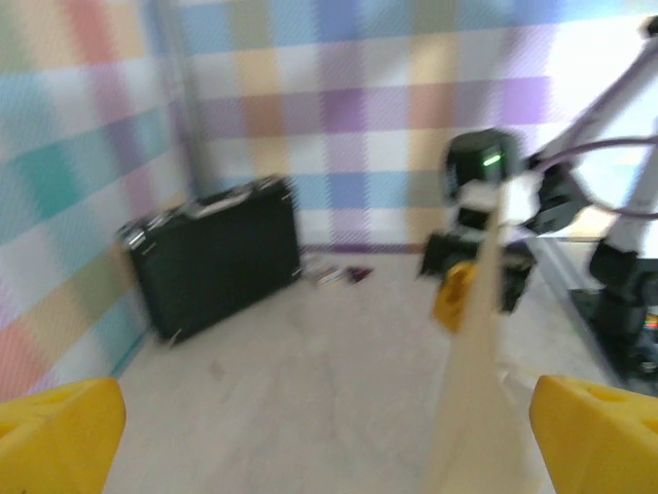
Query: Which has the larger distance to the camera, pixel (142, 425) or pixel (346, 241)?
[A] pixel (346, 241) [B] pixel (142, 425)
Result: A
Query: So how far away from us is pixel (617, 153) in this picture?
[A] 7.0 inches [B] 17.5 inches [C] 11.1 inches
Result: B
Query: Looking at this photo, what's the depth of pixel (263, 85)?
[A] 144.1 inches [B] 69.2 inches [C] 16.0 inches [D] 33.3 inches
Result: D
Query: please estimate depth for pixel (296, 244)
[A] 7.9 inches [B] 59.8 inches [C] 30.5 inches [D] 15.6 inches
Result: C
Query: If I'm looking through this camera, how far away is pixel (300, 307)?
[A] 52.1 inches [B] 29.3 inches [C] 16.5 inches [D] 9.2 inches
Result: B
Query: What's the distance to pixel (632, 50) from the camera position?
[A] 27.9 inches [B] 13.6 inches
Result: A
